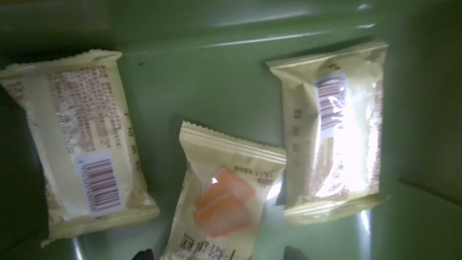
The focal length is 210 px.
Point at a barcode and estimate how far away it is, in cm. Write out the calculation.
Pixel: (95, 164)
Opposite edges: (91, 153), (108, 213)
Span in the image = sqrt((108 - 91)**2 + (213 - 153)**2) = 62 px
Physical span ~ 2.9 cm
Distance = focal length * physical span / span in the image = 210 * 2.9 / 62 = 9.8 cm
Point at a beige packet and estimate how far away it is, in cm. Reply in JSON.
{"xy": [68, 93], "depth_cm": 9.1}
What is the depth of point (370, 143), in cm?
9.7
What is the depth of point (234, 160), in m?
0.105
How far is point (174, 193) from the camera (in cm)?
11.7
